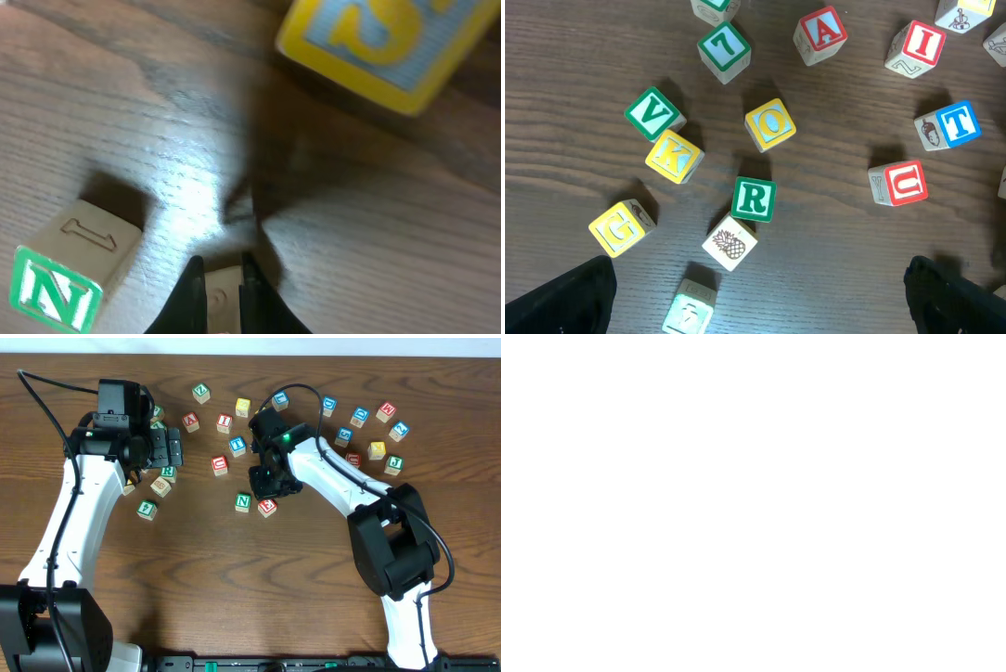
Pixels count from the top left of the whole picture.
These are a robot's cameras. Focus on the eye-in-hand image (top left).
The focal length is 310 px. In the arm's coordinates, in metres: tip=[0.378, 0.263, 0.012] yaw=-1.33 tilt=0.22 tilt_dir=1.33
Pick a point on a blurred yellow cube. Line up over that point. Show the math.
Blurred yellow cube: pixel (386, 42)
Going straight down, the gripper lands at: (224, 244)
Gap right in the image ≈ 0.034 m
Gap up in the image ≈ 0.067 m
Image right, in the arm's axes = (cos(yaw), sin(yaw)) = (cos(-1.33), sin(-1.33)) = (0.238, -0.971)
Image up, in the arm's axes = (-sin(yaw), cos(yaw)) = (0.971, 0.238)
Move = gap right × image right + gap up × image up = 0.034 × (0.238, -0.971) + 0.067 × (0.971, 0.238) = (0.073, -0.017) m
Target = tip + move = (0.378, 0.263) + (0.073, -0.017) = (0.451, 0.246) m
Length of the move = √(0.073² + (-0.017)²) = 0.075 m
Already lined up (within 0.02 m)? 0.075 ≥ 0.02, so no
